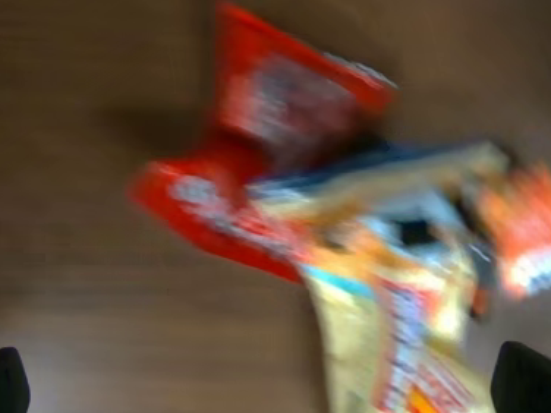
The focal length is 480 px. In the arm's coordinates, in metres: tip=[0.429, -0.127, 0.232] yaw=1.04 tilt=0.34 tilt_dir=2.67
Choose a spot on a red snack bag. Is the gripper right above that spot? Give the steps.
Red snack bag: at (299, 98)
Where the gripper would land: (269, 222)
Gap right in the image ≈ 0.019 m
Gap up in the image ≈ 0.075 m
Image right, in the arm's axes = (cos(yaw), sin(yaw)) = (cos(1.04), sin(1.04)) = (0.506, 0.862)
Image up, in the arm's axes = (-sin(yaw), cos(yaw)) = (-0.862, 0.506)
Move = gap right × image right + gap up × image up = 0.019 × (0.506, 0.862) + 0.075 × (-0.862, 0.506) = (-0.055, 0.054) m
Target = tip + move = (0.429, -0.127) + (-0.055, 0.054) = (0.374, -0.073) m
Distance to move = √((-0.055)² + 0.054²) = 0.077 m
Lined up (within 0.02 m)? 0.077 ≥ 0.02, so no
